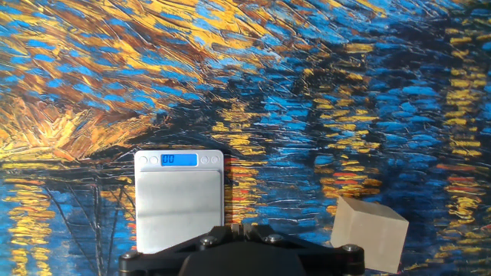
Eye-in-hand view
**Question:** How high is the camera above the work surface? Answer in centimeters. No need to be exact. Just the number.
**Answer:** 41

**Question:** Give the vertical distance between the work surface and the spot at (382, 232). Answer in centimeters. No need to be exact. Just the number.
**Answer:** 6

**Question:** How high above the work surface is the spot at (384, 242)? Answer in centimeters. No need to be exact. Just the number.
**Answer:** 6

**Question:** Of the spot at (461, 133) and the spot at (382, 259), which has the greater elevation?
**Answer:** spot at (382, 259)

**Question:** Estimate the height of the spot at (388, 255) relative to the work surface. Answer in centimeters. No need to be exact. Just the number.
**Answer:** 6

